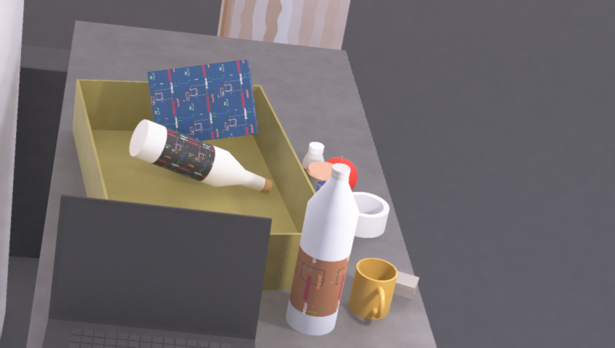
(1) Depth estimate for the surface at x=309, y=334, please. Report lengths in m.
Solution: 2.19 m.
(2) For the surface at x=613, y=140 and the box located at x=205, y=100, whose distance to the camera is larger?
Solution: The surface at x=613, y=140.
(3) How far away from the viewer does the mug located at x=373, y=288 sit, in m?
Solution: 2.24 m.
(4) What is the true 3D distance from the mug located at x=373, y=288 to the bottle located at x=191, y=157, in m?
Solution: 0.47 m.
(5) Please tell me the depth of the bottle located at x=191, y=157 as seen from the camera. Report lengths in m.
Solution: 2.46 m.
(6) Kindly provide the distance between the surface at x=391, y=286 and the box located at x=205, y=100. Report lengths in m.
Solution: 0.59 m.
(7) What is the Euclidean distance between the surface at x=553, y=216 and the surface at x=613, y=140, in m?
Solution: 0.83 m.
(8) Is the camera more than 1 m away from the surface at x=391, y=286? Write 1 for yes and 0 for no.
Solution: 1
